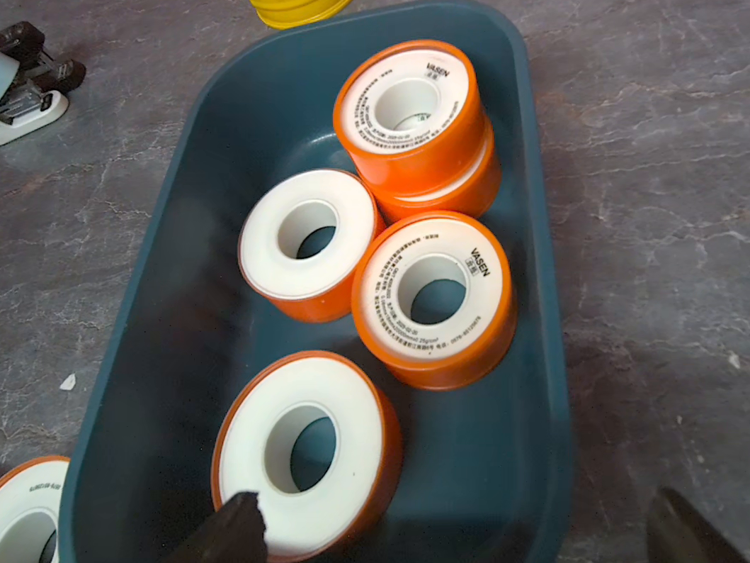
> Check whether the orange sealing-tape roll @ 435,247 sits less than 8 centimetres away from the jaw tips. True or false?
False.
